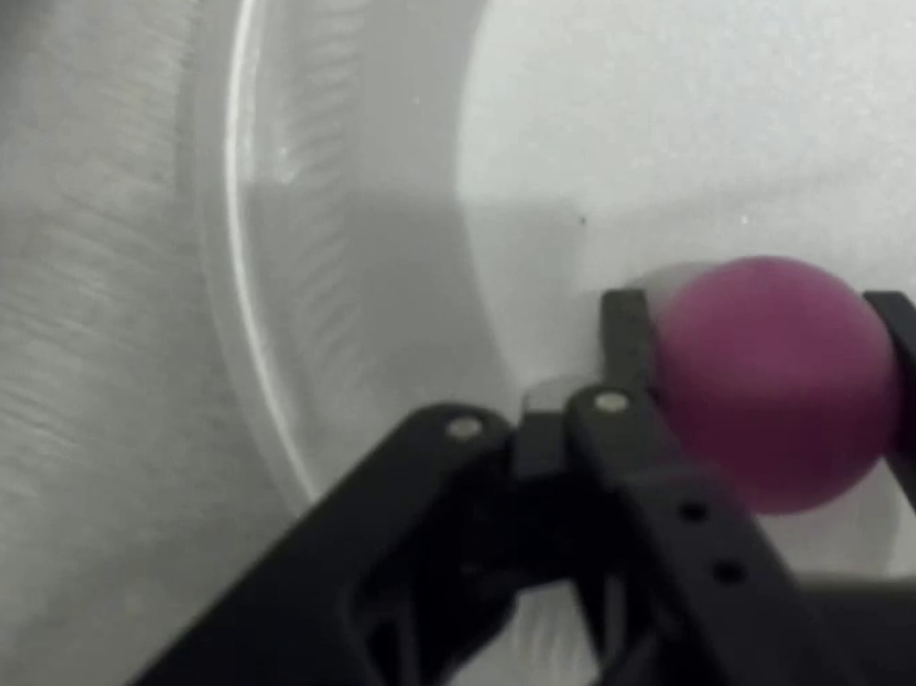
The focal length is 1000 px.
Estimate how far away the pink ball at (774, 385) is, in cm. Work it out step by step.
Physical size ≈ 3.9 cm
Opposite edges: (755, 257), (795, 514)
Size in pixels = √((795 - 755)² + (514 - 257)²) = 260 px
Depth = focal length × physical size / size in pixels = 1000 × 3.9 / 260 = 15.0 cm
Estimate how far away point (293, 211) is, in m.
0.16
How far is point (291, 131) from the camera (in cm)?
15.4
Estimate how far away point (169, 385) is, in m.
0.19
